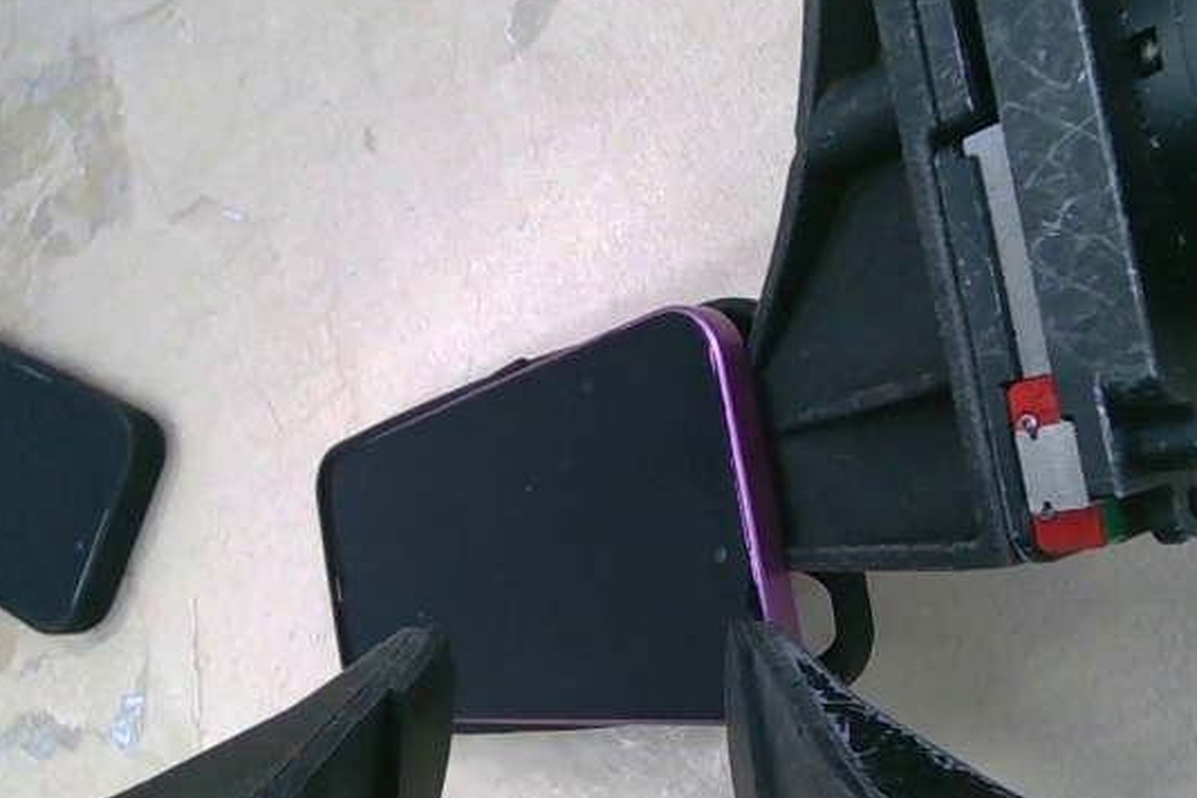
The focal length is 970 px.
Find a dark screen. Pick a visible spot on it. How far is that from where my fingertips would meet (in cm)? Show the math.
Where the fingertips would meet: pixel (593, 645), depth ≈ 14.8 cm
Dark screen: pixel (543, 530), depth ≈ 18.6 cm
Ahead = object depth − fingertip depth = 18.6 − 14.8 = 3.8 cm
Right of the fingertips ≈ -1.2 cm
Down from the fingertips ≈ -1.6 cm
Distance = √(ahead² + right² + down²) = √(3.8² + (-1.2)² + (-1.6)²) = 4.3 cm
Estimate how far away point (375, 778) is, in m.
0.104
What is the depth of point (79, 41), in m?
0.339
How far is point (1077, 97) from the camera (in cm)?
9.3
